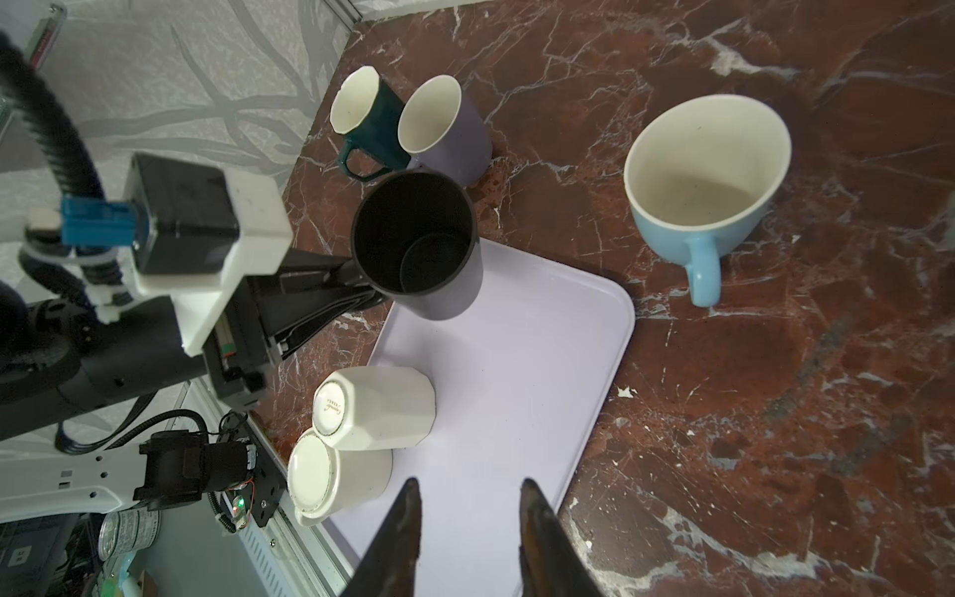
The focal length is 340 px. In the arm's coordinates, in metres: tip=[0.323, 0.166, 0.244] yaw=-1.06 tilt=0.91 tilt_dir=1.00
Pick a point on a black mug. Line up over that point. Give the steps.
Black mug: at (393, 233)
Spot straight below the gripper: (609, 441)
Gap right in the picture ≈ -0.111 m
Gap up in the picture ≈ 0.140 m
Picture right, in the arm's axes = (cos(yaw), sin(yaw)) = (cos(-1.06), sin(-1.06)) = (0.489, -0.872)
Picture up, in the arm's axes = (-sin(yaw), cos(yaw)) = (0.872, 0.489)
Move = gap right × picture right + gap up × picture up = -0.111 × (0.489, -0.872) + 0.140 × (0.872, 0.489) = (0.068, 0.165) m
New position = tip + move = (0.323, 0.166) + (0.068, 0.165) = (0.391, 0.331) m
Distance to move = √(0.068² + 0.165²) = 0.178 m
Lined up to begin with (within 0.02 m)? 0.178 ≥ 0.02, so no
